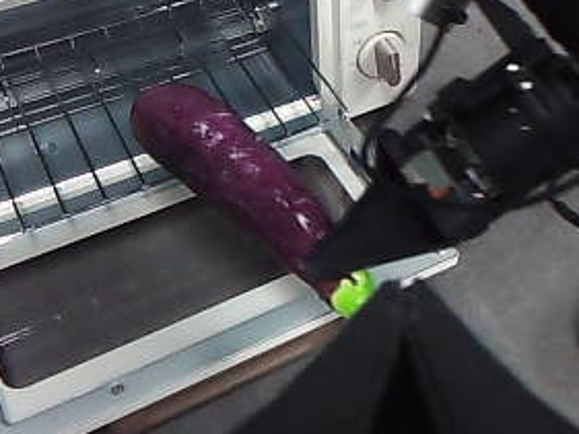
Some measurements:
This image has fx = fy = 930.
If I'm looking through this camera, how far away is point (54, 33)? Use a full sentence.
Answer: Measured from the camera, point (54, 33) is 70.2 cm away.
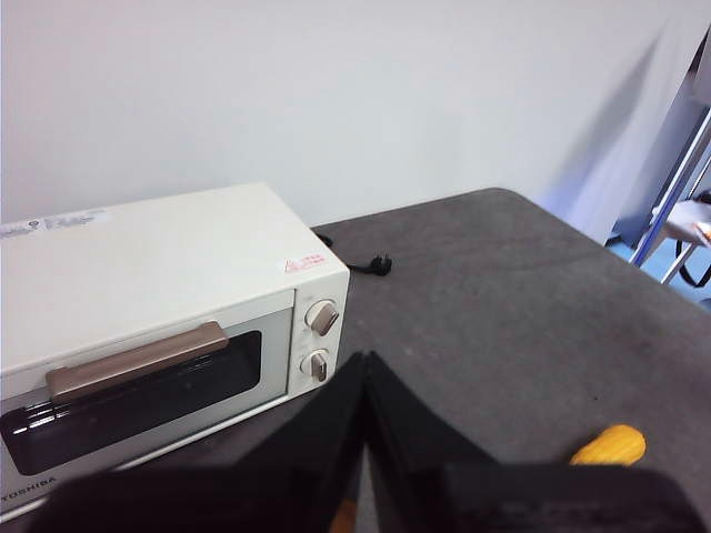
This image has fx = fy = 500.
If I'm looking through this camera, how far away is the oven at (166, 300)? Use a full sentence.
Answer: Measured from the camera, the oven at (166, 300) is 44.5 cm away.
